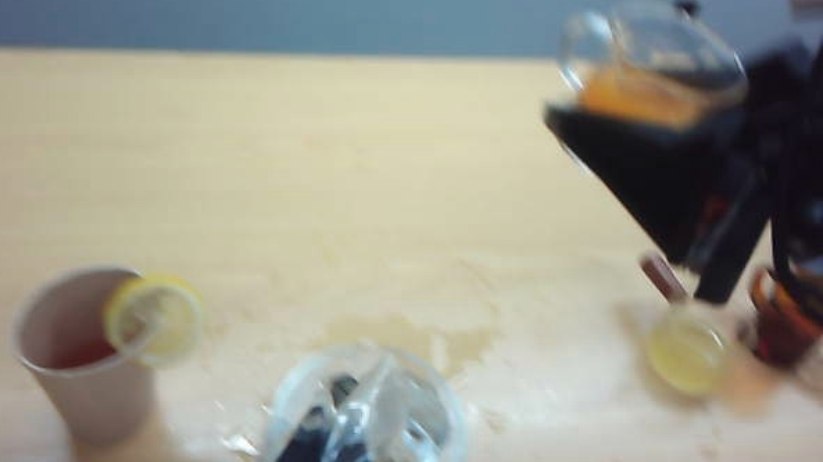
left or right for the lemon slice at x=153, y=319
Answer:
Confirmed: left.
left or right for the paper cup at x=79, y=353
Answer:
Confirmed: left.
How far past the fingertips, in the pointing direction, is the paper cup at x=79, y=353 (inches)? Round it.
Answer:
Approx. 9 in.
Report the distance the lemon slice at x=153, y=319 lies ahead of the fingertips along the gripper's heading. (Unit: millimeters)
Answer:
204 mm.
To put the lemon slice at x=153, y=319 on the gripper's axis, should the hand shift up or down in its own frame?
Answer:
It's down in the gripper's frame.
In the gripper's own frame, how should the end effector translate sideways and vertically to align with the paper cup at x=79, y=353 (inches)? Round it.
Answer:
You'd move 7 in left and 8 in down.
